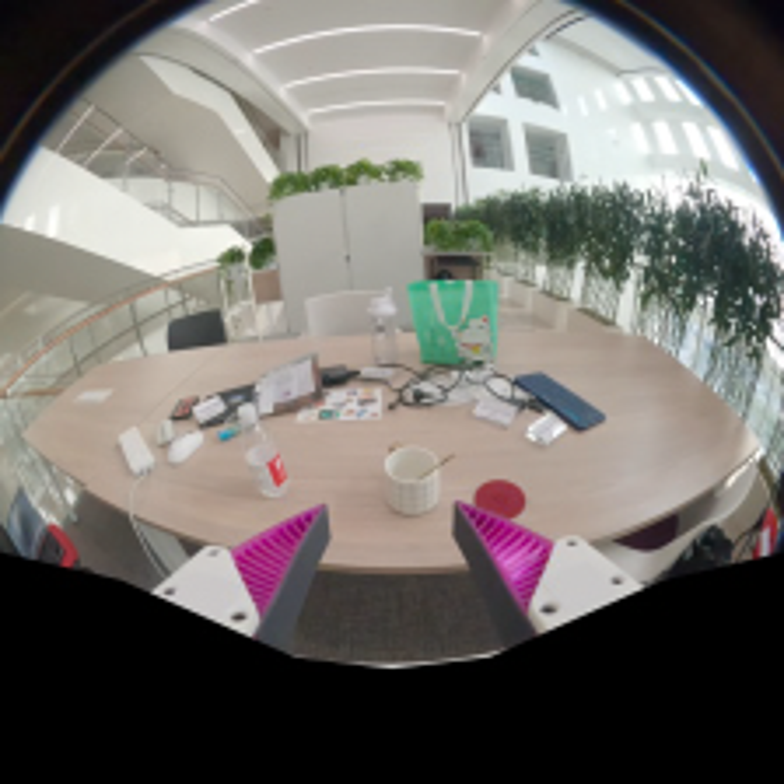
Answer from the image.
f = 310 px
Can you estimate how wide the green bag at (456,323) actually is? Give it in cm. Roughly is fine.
Approximately 24 cm
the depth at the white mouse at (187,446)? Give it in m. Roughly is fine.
Approximately 0.59 m
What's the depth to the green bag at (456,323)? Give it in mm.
Approximately 875 mm
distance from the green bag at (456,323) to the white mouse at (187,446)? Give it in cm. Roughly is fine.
Approximately 80 cm
